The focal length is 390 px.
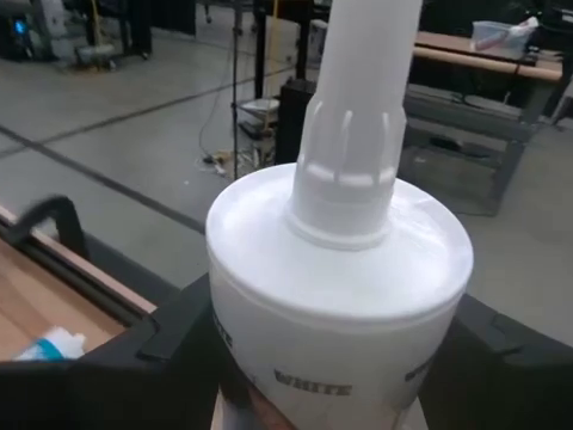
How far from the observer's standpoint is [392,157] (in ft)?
0.209

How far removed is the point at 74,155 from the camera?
2454mm

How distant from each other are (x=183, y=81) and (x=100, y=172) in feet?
6.522

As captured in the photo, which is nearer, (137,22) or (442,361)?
(442,361)

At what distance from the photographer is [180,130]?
9.615 ft

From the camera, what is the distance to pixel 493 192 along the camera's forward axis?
2384mm

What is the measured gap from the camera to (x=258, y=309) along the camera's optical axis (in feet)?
0.199

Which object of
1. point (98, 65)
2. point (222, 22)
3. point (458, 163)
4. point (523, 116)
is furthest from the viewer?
point (222, 22)

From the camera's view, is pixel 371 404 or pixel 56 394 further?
pixel 371 404

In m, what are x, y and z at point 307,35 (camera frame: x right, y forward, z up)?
(0.141, 2.652, 1.232)

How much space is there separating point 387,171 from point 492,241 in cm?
234.6

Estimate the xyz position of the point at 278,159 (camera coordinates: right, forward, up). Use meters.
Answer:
(-0.052, 2.438, 0.350)

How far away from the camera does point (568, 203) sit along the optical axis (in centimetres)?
258.5

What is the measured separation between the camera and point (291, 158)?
2.382 m

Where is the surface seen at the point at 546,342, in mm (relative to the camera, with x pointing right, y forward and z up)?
(43, 66, -21)

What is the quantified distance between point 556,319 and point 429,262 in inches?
80.75

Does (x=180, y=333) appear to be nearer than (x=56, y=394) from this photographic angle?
No

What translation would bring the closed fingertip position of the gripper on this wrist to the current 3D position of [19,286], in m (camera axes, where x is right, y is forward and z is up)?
(-0.320, 0.330, -0.064)

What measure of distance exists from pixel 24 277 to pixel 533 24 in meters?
2.396

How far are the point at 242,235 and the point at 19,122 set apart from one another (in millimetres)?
3457

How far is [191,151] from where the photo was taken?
266.0 centimetres

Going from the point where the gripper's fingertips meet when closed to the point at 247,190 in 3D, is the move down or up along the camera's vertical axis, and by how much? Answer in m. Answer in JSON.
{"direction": "up", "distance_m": 0.024}

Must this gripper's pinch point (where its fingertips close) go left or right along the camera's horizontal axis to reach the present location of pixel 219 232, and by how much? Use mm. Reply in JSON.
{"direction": "left", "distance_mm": 19}

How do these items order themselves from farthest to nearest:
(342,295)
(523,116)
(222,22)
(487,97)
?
(222,22), (487,97), (523,116), (342,295)

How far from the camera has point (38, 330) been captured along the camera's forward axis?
0.392 meters

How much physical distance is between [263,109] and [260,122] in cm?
11.8

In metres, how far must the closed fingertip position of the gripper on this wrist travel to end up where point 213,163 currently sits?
2.505
